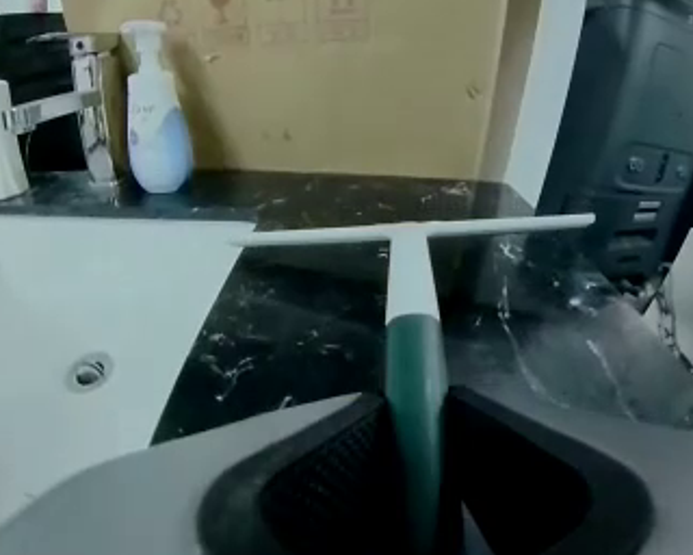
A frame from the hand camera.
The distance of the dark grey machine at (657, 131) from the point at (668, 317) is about 48.7 centimeters.
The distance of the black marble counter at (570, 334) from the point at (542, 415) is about 12.6 centimeters.
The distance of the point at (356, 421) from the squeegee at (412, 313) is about 4.9 centimeters.
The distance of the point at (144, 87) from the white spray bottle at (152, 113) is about 2.7 centimeters.
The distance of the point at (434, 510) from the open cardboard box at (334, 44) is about 35.8 centimeters.
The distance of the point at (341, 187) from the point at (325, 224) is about 8.3 centimeters.
